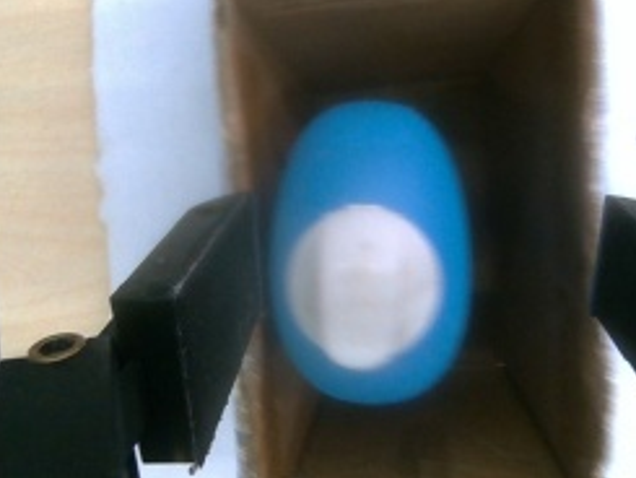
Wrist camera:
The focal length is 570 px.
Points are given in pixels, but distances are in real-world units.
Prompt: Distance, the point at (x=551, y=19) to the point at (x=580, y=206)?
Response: roughly 5.8 centimetres

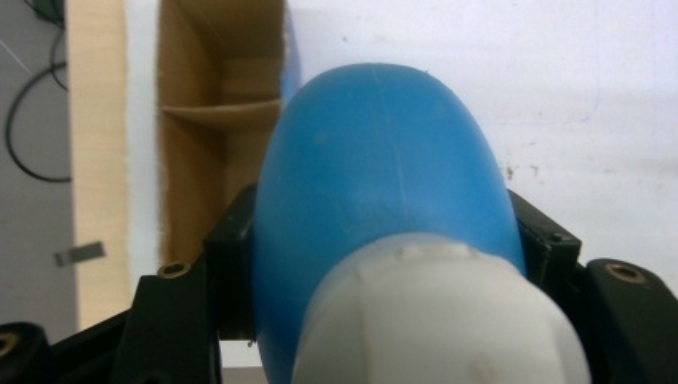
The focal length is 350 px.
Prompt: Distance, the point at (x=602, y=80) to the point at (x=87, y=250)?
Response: roughly 70.4 centimetres

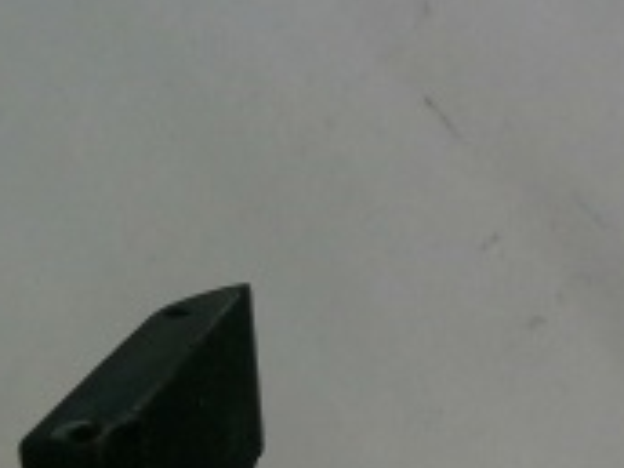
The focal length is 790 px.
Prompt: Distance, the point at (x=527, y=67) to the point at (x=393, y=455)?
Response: roughly 12.3 centimetres

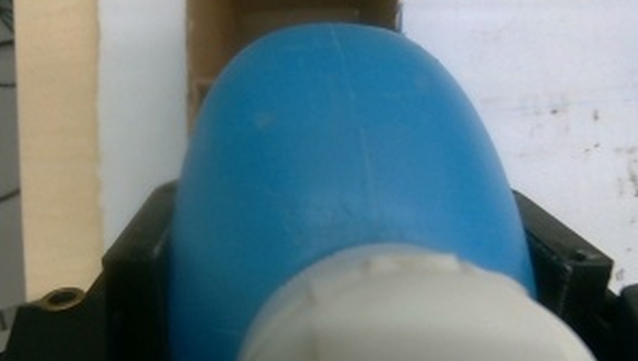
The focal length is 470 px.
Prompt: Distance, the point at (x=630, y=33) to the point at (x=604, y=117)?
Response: roughly 6.9 centimetres

